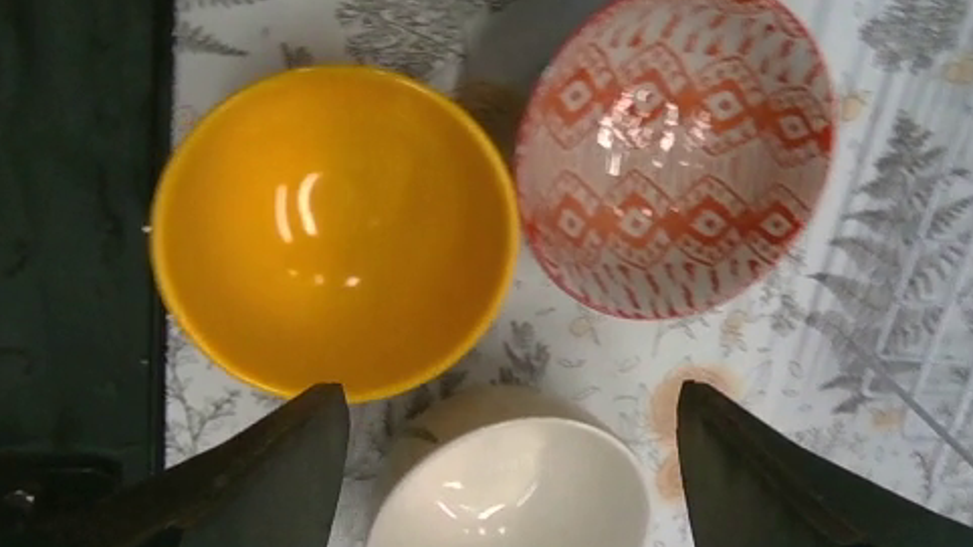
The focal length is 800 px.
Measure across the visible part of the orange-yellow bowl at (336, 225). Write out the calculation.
Physical size: about 11.2 cm
Edge pixels: (150, 234), (519, 234)
Apparent size = 519 - 150 = 369 px
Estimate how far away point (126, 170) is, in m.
0.277
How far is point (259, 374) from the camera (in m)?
0.259
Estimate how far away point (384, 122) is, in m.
0.264
